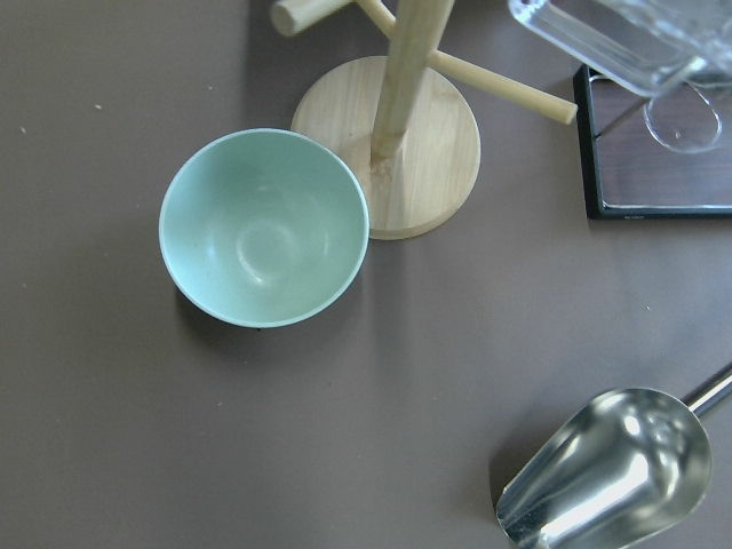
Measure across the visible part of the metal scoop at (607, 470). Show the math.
True size ≈ 13.9 cm
Opposite edges: (502, 494), (709, 448)
Size in pixels = √((709 − 502)² + (494 − 448)²) = 212 px
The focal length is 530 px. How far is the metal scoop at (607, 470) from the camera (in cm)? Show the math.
Depth = focal length × true size ÷ size in pixels = 530 × 13.9 ÷ 212 = 34.8 cm
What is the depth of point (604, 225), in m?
0.422
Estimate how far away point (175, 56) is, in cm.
41.8
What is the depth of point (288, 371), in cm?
38.1
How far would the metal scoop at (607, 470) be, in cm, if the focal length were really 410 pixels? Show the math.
Depth = focal length × true size ÷ size in pixels = 410 × 13.9 ÷ 212 = 26.9 cm
